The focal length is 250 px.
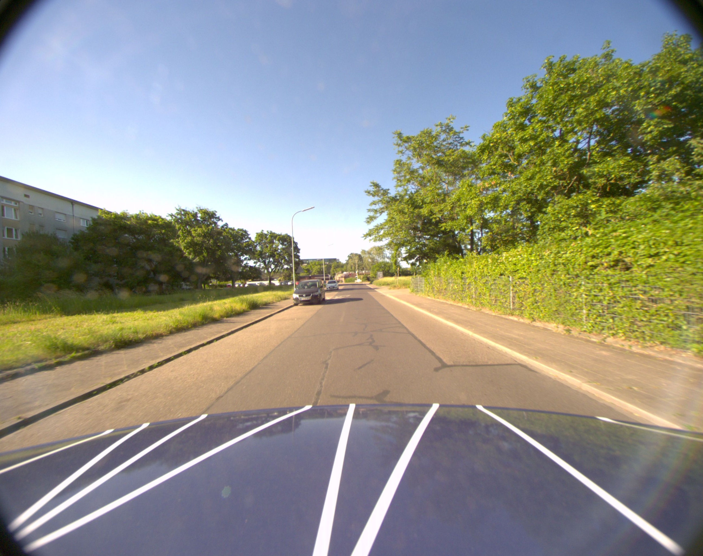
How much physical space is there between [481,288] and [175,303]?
2064cm

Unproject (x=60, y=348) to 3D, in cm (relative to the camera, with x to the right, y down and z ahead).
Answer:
(-649, 150, 548)

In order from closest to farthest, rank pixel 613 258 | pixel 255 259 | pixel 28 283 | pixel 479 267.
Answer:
pixel 613 258 → pixel 479 267 → pixel 28 283 → pixel 255 259

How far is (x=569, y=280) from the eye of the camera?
5.83 m

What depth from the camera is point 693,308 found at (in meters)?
3.70

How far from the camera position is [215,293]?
2617 centimetres

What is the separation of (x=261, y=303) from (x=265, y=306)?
44 cm

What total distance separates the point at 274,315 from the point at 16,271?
2905 centimetres

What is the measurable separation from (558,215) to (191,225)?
118 ft

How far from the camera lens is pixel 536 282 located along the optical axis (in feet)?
22.5

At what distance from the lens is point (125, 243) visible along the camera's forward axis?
38.0m

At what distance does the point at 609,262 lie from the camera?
5.31 meters

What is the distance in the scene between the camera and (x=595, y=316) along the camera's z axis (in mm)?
5201

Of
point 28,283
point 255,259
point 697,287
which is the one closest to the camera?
point 697,287

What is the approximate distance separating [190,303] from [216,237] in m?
17.8

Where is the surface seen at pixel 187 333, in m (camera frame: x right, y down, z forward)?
(-5.61, 1.78, 8.38)

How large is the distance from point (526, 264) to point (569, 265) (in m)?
1.40

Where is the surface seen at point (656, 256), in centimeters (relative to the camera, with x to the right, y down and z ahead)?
(506, -40, 411)

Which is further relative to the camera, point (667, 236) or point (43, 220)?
point (43, 220)

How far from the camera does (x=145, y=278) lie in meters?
38.3

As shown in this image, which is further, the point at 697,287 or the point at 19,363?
the point at 19,363

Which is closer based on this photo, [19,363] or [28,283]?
[19,363]

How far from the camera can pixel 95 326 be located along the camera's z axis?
29.4 feet
